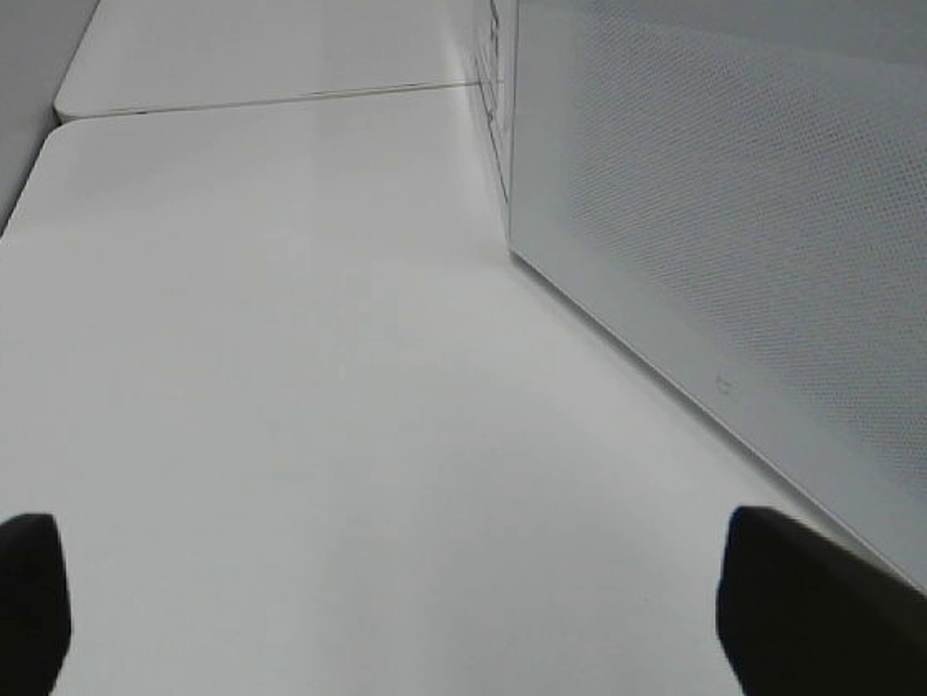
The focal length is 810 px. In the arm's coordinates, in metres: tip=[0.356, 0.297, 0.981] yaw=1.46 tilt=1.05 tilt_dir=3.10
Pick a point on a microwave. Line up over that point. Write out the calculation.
Microwave: at (713, 159)
Going straight down, the gripper lands: below the image
Offset right in the image ≈ 0.128 m
Offset up in the image ≈ 0.237 m
Image right, in the arm's axes = (cos(yaw), sin(yaw)) = (cos(1.46), sin(1.46)) = (0.111, 0.994)
Image up, in the arm's axes = (-sin(yaw), cos(yaw)) = (-0.994, 0.111)
Move = offset right × image right + offset up × image up = 0.128 × (0.111, 0.994) + 0.237 × (-0.994, 0.111) = (-0.221, 0.154) m
New position = tip + move = (0.356, 0.297) + (-0.221, 0.154) = (0.135, 0.451) m
Distance to move = √((-0.221)² + 0.154²) = 0.269 m
Lined up already (within 0.02 m)? 0.269 ≥ 0.02, so no
